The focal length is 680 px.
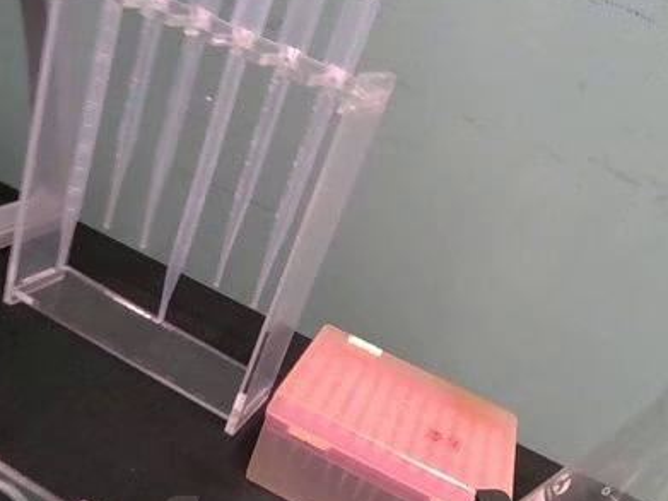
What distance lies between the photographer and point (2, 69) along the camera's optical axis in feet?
2.675

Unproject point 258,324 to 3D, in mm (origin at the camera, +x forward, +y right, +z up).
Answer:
(445, -50, -49)

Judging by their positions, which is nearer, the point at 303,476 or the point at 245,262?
the point at 303,476

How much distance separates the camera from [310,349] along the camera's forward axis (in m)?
0.346

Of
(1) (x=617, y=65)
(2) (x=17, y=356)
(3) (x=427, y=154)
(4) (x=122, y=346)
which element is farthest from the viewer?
(3) (x=427, y=154)

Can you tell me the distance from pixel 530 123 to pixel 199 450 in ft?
1.493

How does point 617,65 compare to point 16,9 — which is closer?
point 617,65

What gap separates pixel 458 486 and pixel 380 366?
8.3 centimetres

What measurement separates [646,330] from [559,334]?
0.079 meters

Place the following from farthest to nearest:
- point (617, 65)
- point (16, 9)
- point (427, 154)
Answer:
point (16, 9) > point (427, 154) > point (617, 65)

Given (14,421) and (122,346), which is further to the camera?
(122,346)

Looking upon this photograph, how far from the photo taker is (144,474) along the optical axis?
297 mm

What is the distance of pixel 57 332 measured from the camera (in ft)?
1.174

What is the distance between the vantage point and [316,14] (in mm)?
296

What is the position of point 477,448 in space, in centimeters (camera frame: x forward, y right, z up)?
(31.8, 6.8, -9.4)

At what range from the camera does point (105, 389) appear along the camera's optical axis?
335mm

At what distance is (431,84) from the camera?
2.157 feet

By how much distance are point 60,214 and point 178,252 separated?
0.082m

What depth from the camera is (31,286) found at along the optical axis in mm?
373

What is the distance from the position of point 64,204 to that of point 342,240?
399 mm

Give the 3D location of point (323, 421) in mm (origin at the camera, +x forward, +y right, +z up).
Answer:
(298, -5, -77)

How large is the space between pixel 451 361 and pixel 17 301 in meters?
0.490

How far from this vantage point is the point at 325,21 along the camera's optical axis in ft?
2.230
